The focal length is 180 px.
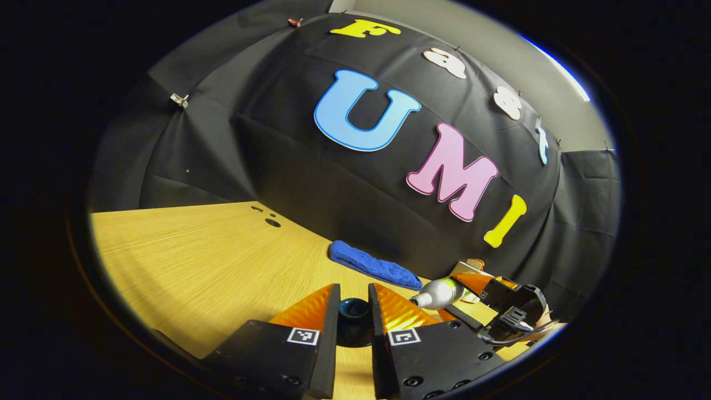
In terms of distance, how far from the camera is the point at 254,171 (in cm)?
56.7

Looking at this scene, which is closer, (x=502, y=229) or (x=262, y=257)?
(x=262, y=257)

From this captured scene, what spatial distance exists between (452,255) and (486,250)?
0.22m

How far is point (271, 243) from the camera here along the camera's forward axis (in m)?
0.38

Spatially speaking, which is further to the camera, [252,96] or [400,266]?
[400,266]

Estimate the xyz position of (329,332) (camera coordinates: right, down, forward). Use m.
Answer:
(-0.015, 0.074, 0.067)

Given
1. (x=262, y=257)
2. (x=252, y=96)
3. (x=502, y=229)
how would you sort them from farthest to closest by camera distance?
(x=502, y=229), (x=252, y=96), (x=262, y=257)

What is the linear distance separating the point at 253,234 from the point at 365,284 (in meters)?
0.31

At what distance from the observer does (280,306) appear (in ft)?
0.60

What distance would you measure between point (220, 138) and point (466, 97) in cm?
106.1

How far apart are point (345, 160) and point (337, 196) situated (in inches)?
5.58

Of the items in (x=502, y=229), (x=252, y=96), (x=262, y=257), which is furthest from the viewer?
(x=502, y=229)

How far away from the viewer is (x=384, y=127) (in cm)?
56.9

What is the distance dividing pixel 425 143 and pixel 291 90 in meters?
0.54

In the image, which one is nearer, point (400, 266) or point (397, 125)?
point (397, 125)

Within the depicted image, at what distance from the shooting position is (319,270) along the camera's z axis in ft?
1.21

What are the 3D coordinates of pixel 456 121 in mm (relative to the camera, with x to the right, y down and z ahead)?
(410, -390, 600)

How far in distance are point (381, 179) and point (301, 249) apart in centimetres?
36.3

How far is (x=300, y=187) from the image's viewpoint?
599 mm

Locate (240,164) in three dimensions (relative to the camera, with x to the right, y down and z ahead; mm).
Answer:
(-436, -164, 540)

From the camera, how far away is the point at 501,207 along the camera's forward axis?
0.68m

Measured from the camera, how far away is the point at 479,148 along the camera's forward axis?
0.64 m

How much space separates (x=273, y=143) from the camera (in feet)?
1.76
